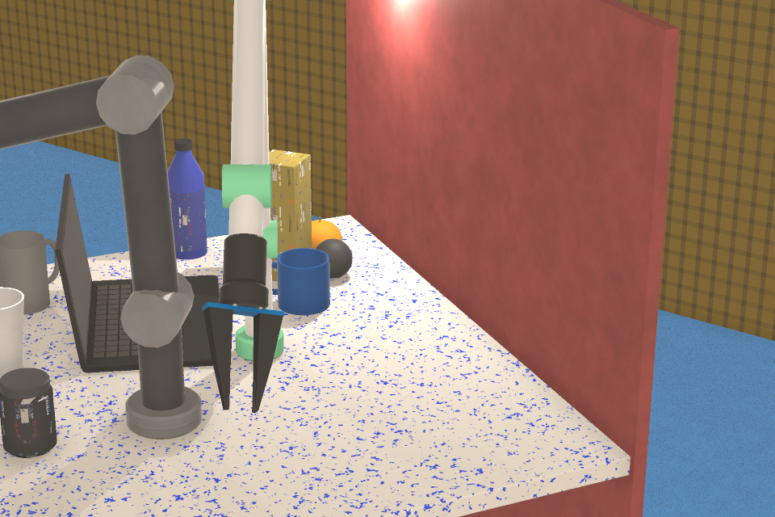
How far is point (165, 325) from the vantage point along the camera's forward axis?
87.58 inches

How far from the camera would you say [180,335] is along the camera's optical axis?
2.27 m

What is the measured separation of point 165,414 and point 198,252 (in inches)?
24.69

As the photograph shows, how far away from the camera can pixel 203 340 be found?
2.55 metres

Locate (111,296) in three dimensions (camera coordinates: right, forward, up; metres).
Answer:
(-0.449, 2.693, -0.061)

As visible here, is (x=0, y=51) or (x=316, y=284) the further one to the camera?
(x=0, y=51)

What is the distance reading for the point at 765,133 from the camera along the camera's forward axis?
442.4 centimetres

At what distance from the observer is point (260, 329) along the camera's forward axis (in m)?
2.06

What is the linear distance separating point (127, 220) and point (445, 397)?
1.768 feet

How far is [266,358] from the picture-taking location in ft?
6.73

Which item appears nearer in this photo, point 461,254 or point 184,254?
point 461,254

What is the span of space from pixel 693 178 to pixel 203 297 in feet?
7.35

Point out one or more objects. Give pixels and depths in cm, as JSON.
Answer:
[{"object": "mug", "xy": [303, 281], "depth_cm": 263.6}, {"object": "bottle", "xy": [187, 203], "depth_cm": 282.3}]

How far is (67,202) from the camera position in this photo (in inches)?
101.37

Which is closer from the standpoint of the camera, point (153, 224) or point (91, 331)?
point (153, 224)

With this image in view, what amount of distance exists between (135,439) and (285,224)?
0.57m

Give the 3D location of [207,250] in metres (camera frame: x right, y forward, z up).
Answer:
(-0.314, 2.903, 0.015)

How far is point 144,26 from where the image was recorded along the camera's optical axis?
221.53 inches
